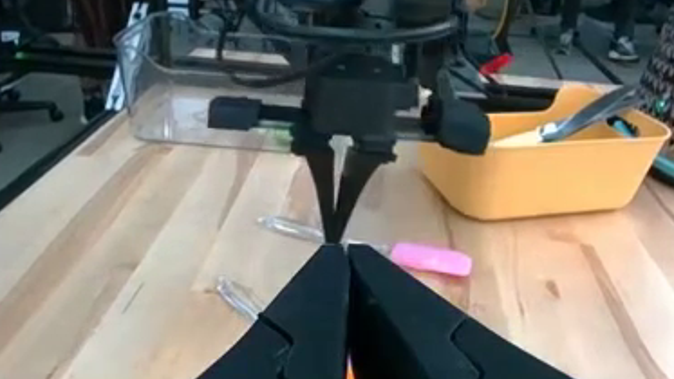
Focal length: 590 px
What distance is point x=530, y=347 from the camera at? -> The camera is 38.2 cm from point x=530, y=347.
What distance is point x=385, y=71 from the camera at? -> The camera is 36.1 cm from point x=385, y=71.
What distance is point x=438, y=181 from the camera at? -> The camera is 54.2 cm from point x=438, y=181.
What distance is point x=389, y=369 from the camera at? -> The camera is 7.9 cm from point x=389, y=369.
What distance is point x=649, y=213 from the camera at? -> The camera is 55.1 cm from point x=649, y=213.
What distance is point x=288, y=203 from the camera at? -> The camera is 52.1 cm from point x=288, y=203.
